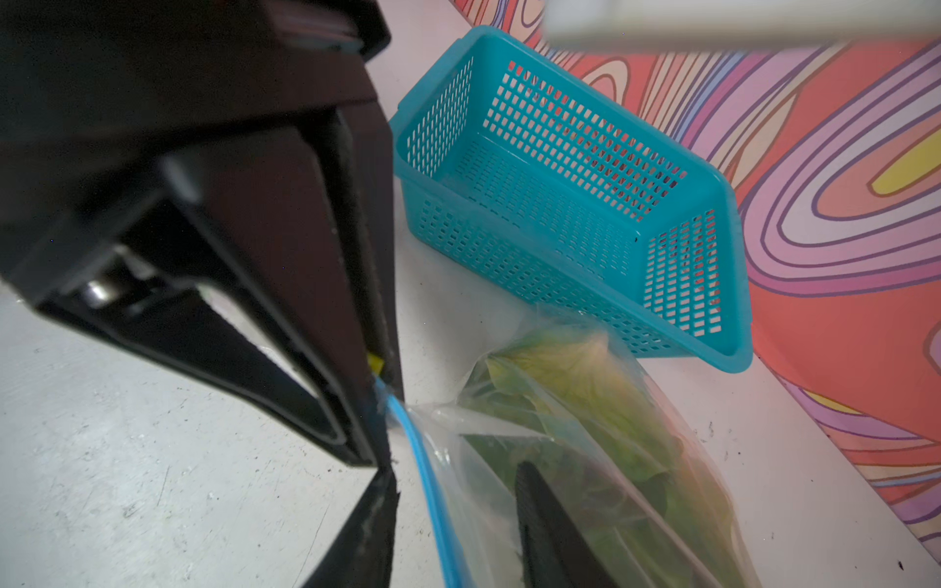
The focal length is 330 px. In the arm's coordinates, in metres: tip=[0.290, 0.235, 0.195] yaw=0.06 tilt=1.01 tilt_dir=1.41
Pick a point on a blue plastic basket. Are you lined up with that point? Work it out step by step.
Blue plastic basket: at (560, 168)
Spot straight below the gripper: (374, 487)
Error right in the picture: about 0.203 m
Error up in the picture: about 0.360 m
Picture right, in the arm's axes = (cos(yaw), sin(yaw)) = (cos(0.06), sin(0.06)) = (0.998, 0.060)
Picture up, in the arm's axes = (-sin(yaw), cos(yaw)) = (-0.060, 0.998)
Move = error right * picture right + error up * picture up = 0.203 * (0.998, 0.060) + 0.360 * (-0.060, 0.998) = (0.181, 0.371) m
Target = tip + move = (0.290, 0.235) + (0.181, 0.371) = (0.471, 0.606) m
Distance to move = sqrt(0.181^2 + 0.371^2) = 0.413 m
Lined up (within 0.02 m)? 0.413 >= 0.02, so no
